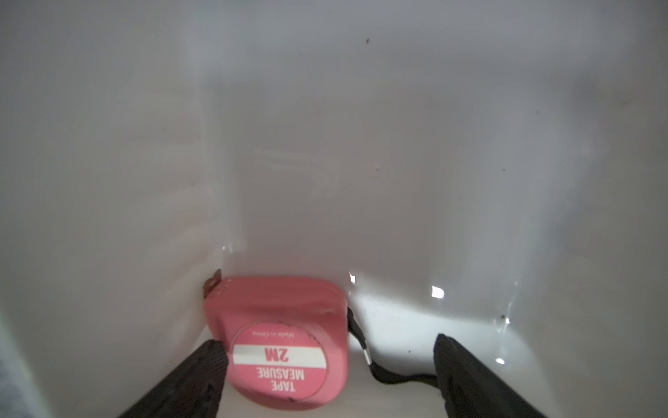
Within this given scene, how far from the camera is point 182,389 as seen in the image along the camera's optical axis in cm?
6.8

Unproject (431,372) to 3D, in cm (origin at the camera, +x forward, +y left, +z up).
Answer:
(11.6, -5.0, -7.2)

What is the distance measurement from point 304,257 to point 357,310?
34 mm

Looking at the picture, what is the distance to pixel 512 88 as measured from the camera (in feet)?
0.254

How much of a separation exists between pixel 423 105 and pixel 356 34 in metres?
0.032

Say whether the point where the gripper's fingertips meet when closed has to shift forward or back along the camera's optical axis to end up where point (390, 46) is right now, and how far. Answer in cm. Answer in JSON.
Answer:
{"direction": "back", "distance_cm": 1.7}

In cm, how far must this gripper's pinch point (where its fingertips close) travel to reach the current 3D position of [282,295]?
2.9

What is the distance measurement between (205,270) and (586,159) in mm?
155

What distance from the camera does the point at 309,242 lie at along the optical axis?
0.339 feet

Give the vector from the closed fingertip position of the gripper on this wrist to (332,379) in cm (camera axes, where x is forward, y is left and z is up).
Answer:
(0.2, -0.1, -1.2)

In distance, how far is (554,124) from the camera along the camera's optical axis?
0.261ft

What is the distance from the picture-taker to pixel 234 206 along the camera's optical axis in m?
0.102

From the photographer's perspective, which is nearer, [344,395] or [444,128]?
[444,128]

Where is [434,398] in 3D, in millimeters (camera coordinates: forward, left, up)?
(118, -52, -85)

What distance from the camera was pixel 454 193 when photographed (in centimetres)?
9.0

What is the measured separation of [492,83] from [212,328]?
136 mm

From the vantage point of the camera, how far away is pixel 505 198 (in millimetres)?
88

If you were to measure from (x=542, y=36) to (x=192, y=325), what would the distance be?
0.535ft

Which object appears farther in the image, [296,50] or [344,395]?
[344,395]

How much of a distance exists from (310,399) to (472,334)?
0.255 feet

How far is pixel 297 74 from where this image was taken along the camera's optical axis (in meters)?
0.084

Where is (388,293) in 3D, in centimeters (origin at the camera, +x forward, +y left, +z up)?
(10.6, -2.6, -3.2)

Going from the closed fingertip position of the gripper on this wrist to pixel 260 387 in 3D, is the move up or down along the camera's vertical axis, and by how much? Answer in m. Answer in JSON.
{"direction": "down", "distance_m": 0.019}

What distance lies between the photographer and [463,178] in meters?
0.088

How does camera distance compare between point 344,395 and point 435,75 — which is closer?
point 435,75
